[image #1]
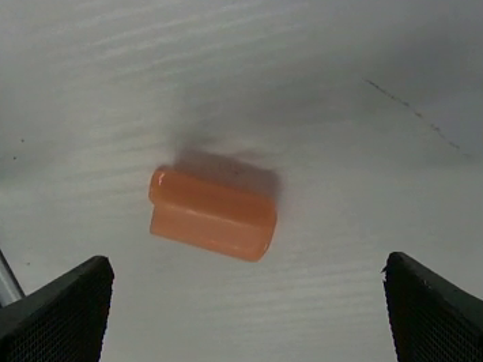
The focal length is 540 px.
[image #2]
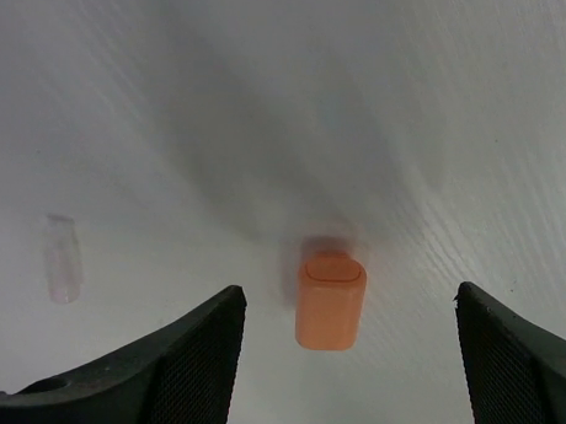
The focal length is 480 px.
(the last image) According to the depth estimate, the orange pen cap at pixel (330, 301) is 16.2 cm from the camera.
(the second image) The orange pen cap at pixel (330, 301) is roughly 2.2 cm across.
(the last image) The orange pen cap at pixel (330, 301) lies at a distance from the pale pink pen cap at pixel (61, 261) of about 9.8 cm.
